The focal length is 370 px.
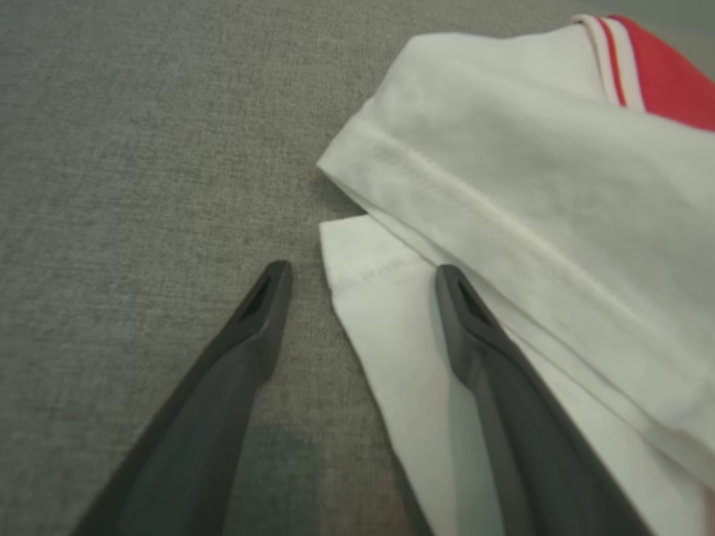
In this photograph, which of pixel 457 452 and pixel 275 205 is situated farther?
pixel 275 205

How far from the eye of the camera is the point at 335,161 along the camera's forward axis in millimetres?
98

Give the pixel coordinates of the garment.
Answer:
(547, 171)

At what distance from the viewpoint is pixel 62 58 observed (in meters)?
0.11

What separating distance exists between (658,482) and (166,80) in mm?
174

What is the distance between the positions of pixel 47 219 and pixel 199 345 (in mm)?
53

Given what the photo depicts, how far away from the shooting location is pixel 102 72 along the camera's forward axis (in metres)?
0.11

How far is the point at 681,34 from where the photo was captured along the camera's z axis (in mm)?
202

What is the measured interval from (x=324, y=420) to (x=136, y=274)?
0.06m

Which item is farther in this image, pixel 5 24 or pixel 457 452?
pixel 5 24

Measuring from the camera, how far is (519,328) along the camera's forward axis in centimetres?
9.1

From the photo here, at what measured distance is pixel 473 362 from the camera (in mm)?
77

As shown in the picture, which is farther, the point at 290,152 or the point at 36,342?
the point at 290,152

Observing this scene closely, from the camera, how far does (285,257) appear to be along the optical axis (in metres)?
0.10

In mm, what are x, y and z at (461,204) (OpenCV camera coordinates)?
(27, -16, 94)

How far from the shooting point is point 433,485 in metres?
0.08

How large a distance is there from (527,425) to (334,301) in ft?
0.16

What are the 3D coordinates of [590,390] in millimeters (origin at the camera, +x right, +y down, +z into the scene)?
(56, 30, 87)
